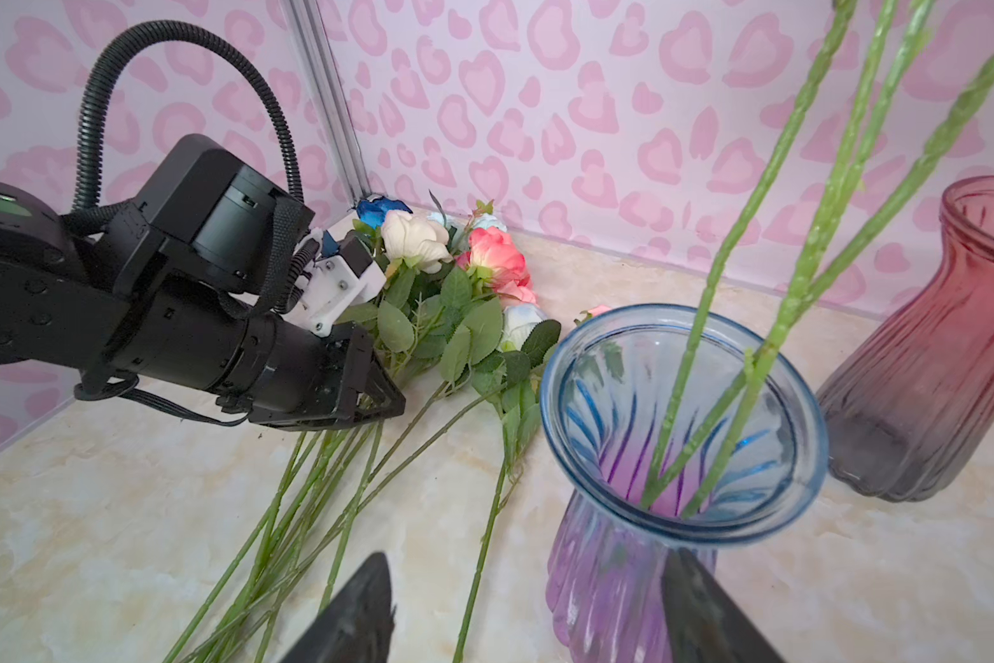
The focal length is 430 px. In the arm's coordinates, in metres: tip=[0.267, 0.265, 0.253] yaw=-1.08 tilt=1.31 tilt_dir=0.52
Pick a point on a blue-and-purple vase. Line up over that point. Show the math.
Blue-and-purple vase: at (606, 581)
Going straight down, the gripper lands: below the image
Offset right in the image ≈ 0.031 m
Offset up in the image ≈ 0.039 m
Image right, in the arm's axes = (cos(yaw), sin(yaw)) = (cos(-1.08), sin(-1.08)) = (0.471, -0.882)
Image up, in the arm's axes = (-sin(yaw), cos(yaw)) = (0.882, 0.471)
Move = offset right · image right + offset up · image up = 0.031 · (0.471, -0.882) + 0.039 · (0.882, 0.471) = (0.049, -0.009) m
New position = tip + move = (0.267, 0.265) + (0.049, -0.009) = (0.316, 0.256) m
Length of the move = √(0.049² + (-0.009)²) = 0.050 m
Lined up already (within 0.02 m)? 0.050 ≥ 0.02, so no
